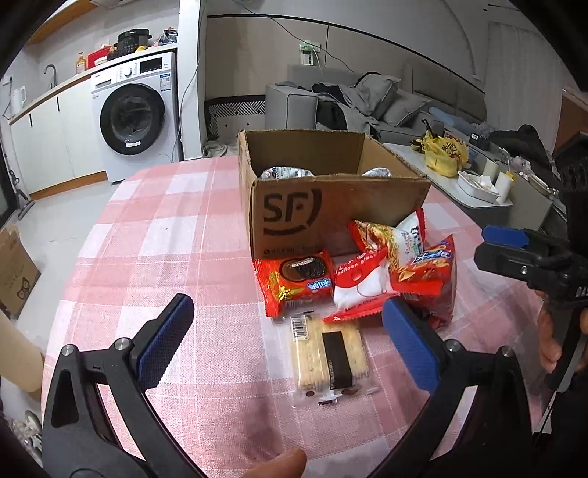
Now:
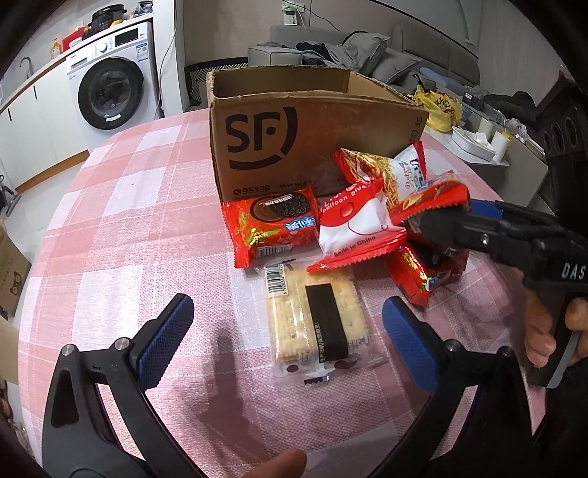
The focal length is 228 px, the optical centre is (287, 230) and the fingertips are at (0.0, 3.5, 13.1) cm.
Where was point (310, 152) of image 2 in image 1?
[329, 222]
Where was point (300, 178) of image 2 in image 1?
[319, 242]
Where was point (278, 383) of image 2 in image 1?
[298, 404]
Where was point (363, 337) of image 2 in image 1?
[364, 372]
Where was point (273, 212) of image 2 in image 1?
[298, 273]
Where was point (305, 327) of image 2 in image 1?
[321, 363]
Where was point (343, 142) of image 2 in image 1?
[356, 214]
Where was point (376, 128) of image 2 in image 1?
[385, 202]
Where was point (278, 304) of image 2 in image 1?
[300, 346]
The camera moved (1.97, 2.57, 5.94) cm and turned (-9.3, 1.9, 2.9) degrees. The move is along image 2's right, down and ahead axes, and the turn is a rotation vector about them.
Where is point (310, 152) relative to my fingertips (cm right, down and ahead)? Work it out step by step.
In image 1: (329, 222)
Lens distortion: too large to triangulate
Depth by eye ~ 24.7 cm
Right of the camera ~ 2.6 cm
Down from the camera ~ -8.9 cm
From the fingertips = (right, down, depth) - fingertips = (2.6, -8.9, 24.7) - (0.0, 3.5, 13.1) = (2.6, -12.4, 11.6) cm
Would closing now pinch that exact spot? no
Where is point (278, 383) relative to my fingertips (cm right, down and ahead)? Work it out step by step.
In image 1: (298, 404)
Lens distortion: too large to triangulate
Depth by eye ~ 15.3 cm
Right of the camera ~ -0.7 cm
Down from the camera ~ 12.2 cm
From the fingertips = (right, down, depth) - fingertips = (-0.7, 12.2, 15.3) - (0.0, 3.5, 13.1) = (-0.7, 8.7, 2.2) cm
Would closing now pinch that exact spot? no
